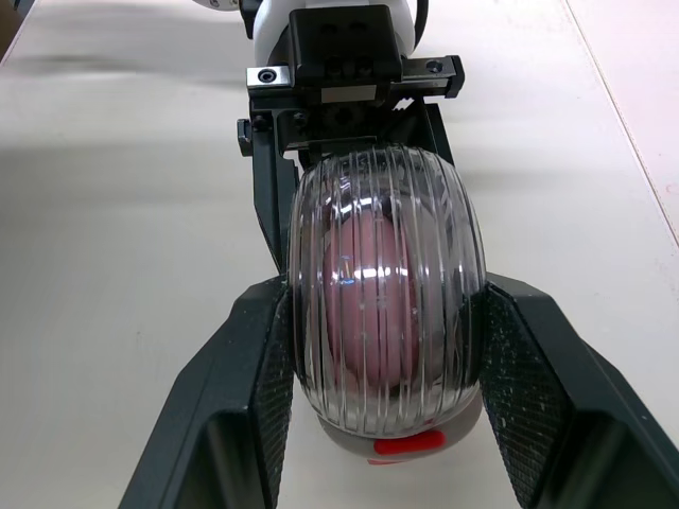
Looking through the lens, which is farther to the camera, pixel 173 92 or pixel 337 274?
pixel 173 92

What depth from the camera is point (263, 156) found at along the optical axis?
0.135 metres

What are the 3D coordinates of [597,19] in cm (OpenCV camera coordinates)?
(19.4, -17.9, 31.0)

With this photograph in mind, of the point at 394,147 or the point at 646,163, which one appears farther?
the point at 646,163

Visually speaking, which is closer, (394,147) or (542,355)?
(542,355)

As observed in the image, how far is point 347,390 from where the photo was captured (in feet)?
0.275

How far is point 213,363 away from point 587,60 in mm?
324

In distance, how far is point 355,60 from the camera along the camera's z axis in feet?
0.412

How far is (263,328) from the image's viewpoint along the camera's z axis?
0.072 metres

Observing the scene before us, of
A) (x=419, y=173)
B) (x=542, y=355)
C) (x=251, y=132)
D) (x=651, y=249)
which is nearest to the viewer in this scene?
(x=542, y=355)

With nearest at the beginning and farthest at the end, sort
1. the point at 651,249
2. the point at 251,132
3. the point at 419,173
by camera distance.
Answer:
1. the point at 419,173
2. the point at 251,132
3. the point at 651,249

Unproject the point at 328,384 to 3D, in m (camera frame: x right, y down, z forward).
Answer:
(-0.003, 0.026, 0.085)

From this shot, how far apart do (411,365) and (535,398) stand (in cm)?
2.4

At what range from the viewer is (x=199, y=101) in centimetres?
23.8

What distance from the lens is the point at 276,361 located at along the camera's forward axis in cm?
7.4

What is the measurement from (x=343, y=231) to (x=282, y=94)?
6.9 cm

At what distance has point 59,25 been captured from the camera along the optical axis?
0.273 meters

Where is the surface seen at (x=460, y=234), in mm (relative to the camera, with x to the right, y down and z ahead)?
(25, -4, 87)

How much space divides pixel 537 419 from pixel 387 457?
0.130 feet

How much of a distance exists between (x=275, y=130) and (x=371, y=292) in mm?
76

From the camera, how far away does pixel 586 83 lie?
26.8 cm

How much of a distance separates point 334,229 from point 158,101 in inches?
7.90

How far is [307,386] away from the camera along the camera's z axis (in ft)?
0.294
